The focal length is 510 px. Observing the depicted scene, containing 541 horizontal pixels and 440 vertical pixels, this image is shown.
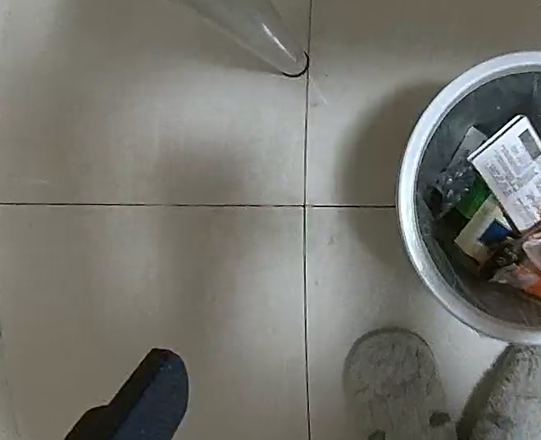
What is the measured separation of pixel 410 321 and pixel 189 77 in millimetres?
507

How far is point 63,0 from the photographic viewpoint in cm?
84.9

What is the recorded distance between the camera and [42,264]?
861 millimetres

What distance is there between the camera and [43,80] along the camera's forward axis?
859mm

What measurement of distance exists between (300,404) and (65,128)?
0.61 meters

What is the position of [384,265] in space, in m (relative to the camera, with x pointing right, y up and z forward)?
(0.162, -0.066, 0.709)

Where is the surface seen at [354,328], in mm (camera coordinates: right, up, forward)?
(120, -161, 722)

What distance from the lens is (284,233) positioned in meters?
0.74

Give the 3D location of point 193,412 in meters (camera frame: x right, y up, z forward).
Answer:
(-0.140, -0.315, 0.791)

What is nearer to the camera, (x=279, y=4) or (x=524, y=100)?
(x=524, y=100)

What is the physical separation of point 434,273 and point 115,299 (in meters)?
0.56

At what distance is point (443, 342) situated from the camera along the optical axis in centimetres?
69.1

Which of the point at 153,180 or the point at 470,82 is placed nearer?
the point at 470,82

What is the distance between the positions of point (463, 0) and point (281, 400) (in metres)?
0.68

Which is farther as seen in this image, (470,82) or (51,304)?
(51,304)

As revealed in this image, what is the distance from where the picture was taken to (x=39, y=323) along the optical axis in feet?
2.85

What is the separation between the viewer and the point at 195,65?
0.78 metres

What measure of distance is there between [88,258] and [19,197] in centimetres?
19.9

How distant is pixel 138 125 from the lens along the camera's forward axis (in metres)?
0.80

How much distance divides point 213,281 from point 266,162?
0.652ft

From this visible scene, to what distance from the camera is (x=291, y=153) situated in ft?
2.42
